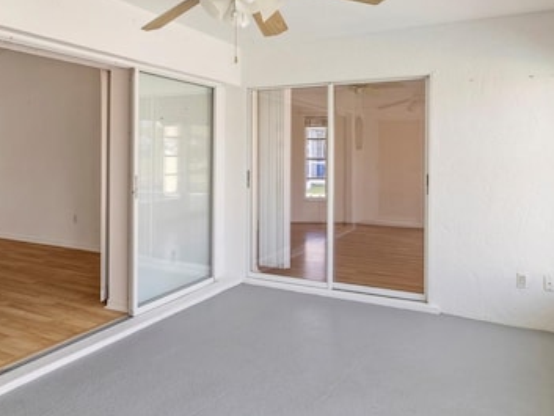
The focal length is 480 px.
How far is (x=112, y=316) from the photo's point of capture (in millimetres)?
4025

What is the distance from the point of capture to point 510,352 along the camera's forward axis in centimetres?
367

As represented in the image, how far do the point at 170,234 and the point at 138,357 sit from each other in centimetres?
145

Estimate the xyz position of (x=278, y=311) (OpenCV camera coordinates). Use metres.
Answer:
(0.00, 0.91, 4.37)

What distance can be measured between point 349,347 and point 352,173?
2.05m

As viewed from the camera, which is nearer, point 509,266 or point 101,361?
point 101,361

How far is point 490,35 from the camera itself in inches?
161

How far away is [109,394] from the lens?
2.80 meters

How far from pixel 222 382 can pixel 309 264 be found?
2.47 meters

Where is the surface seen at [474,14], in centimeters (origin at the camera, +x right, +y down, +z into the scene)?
(163, -161, 397)

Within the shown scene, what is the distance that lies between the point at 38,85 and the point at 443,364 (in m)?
6.58

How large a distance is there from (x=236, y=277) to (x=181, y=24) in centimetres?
273

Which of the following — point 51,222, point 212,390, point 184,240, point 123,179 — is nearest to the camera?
point 212,390

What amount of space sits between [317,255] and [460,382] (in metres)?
2.35

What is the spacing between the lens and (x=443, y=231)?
4445 millimetres

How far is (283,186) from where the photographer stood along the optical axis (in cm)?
531

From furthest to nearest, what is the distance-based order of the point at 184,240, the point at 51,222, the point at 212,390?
the point at 51,222 → the point at 184,240 → the point at 212,390

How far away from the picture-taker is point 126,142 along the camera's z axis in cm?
397

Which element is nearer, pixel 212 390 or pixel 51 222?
pixel 212 390

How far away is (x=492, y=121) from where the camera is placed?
417 cm

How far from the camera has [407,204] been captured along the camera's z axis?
4.94 m

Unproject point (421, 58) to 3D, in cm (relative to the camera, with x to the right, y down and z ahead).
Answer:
(130, -136, 435)

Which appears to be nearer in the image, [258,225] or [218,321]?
[218,321]
